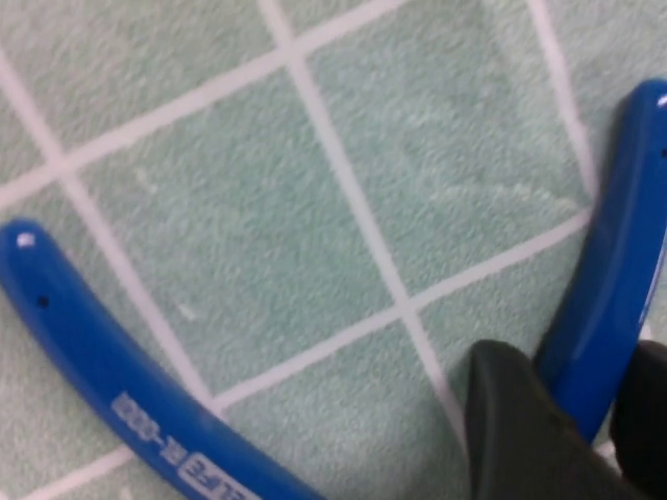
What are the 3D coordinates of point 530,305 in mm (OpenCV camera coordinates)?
(37, 8, 117)

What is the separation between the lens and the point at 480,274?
0.373ft

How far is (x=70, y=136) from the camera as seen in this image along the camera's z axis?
98 mm

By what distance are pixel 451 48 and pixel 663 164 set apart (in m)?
0.040

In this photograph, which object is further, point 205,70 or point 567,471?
point 205,70

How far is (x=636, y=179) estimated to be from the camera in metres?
0.108

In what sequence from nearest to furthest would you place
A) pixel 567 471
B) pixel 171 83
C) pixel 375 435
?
1. pixel 567 471
2. pixel 171 83
3. pixel 375 435

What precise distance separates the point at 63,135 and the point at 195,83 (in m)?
0.022

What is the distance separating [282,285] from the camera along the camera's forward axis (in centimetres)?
11.0

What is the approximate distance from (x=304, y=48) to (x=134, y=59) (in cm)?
2.6

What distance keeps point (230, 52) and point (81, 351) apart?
0.052 metres

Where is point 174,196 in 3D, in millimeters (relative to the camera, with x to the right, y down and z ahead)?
(-25, -11, 103)

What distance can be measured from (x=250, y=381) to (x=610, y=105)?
7.9 centimetres

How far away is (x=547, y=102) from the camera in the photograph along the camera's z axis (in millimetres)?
107

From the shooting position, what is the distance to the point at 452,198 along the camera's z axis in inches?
4.30

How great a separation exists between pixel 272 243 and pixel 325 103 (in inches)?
0.97

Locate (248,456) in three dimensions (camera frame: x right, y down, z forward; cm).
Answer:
(-1.4, 3.3, 11.0)

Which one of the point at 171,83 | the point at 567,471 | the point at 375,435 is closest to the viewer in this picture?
the point at 567,471

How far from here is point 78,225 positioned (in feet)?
0.339

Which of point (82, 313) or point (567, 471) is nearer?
point (567, 471)

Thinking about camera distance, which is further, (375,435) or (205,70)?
(375,435)

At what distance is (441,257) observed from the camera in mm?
112

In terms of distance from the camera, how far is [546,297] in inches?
4.59
